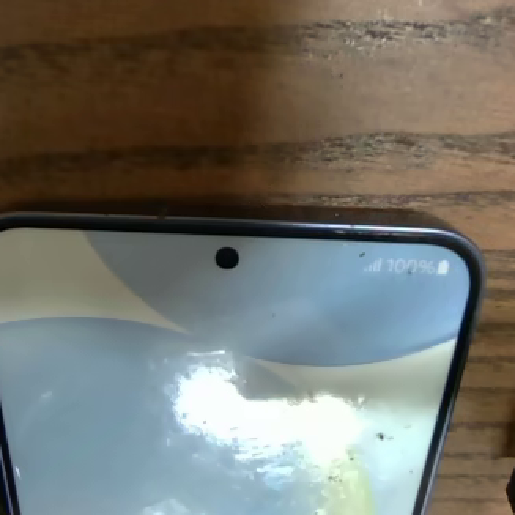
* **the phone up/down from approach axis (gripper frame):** Up: 24 millimetres
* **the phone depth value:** 83 millimetres
